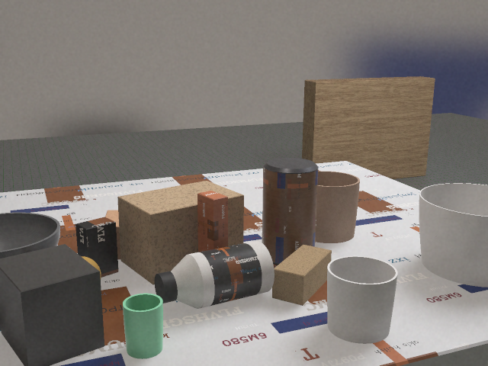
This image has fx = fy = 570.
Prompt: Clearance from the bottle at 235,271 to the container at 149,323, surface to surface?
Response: 3.5 centimetres

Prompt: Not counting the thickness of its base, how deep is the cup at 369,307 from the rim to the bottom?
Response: 5.7 centimetres

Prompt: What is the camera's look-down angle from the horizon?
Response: 15°

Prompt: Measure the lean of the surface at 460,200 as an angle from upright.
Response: 5°

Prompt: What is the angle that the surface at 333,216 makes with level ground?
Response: 88°

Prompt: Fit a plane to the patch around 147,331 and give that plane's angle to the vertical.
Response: 2°

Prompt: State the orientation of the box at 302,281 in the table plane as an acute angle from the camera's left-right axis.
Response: 61°

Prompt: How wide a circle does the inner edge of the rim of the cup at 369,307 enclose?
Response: 6.1 centimetres

